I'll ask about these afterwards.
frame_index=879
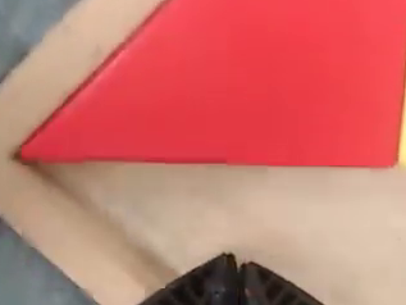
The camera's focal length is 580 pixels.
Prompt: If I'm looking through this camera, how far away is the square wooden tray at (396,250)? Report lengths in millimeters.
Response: About 116 mm.

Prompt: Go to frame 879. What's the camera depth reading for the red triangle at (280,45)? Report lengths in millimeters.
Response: About 106 mm.

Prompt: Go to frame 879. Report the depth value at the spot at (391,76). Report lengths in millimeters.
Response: About 106 mm.

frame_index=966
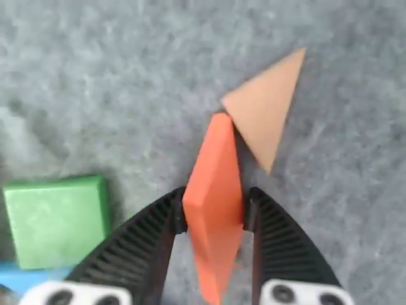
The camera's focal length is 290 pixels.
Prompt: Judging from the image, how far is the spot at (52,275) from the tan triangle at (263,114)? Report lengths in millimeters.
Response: About 104 mm.

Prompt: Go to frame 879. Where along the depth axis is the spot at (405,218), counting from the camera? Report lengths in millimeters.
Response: About 114 mm.

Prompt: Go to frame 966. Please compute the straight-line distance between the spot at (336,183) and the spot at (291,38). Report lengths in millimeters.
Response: About 61 mm.

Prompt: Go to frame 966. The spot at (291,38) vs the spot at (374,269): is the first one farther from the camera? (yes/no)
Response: No.

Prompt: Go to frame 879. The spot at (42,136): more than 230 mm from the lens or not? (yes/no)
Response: No.

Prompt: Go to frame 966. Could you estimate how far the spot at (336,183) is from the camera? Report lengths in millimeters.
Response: About 120 mm.

